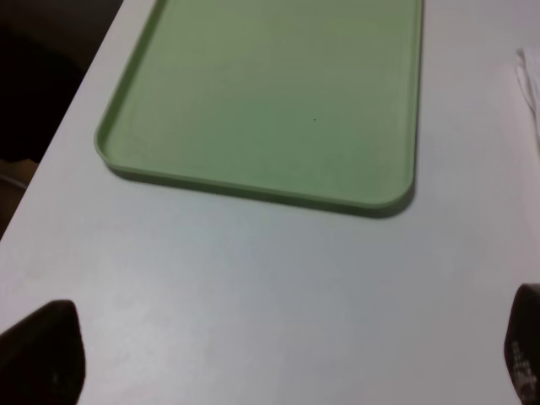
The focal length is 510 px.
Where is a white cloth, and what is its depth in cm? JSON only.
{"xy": [527, 69], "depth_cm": 42.2}
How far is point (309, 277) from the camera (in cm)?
34.2
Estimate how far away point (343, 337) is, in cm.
32.1
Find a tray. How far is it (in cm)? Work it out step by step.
Pixel: (274, 100)
Edge pixels: (114, 92), (417, 108)
Size in the image = √((417 − 114)² + (108 − 92)²) = 303 px
True size ≈ 24.0 cm
Depth = focal length × true size / size in the image = 510 × 24.0 / 303 = 40.4 cm
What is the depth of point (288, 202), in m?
0.370
